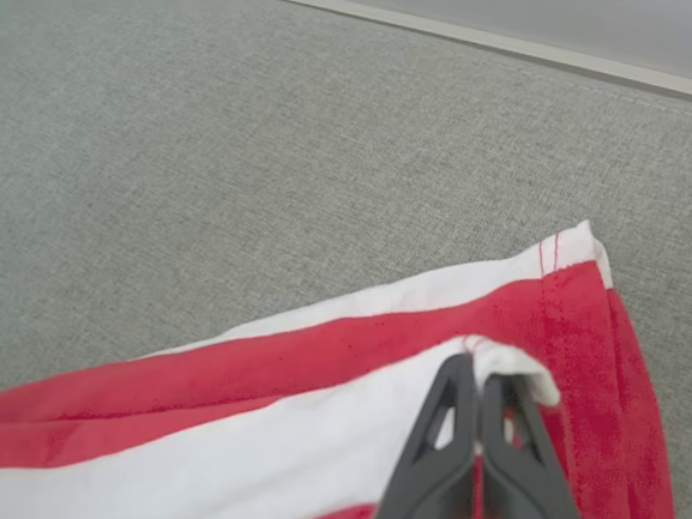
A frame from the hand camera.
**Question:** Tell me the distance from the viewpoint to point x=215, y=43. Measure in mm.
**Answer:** Looks like 295 mm.

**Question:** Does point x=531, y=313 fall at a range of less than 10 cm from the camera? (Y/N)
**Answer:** N

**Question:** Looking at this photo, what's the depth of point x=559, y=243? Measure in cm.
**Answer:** 18.2 cm from the camera.

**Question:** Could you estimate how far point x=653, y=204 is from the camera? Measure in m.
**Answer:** It's about 0.184 m away.

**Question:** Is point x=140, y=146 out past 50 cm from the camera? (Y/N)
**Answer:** N

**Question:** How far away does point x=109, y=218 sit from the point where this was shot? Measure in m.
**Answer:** Point x=109, y=218 sits about 0.270 m away.

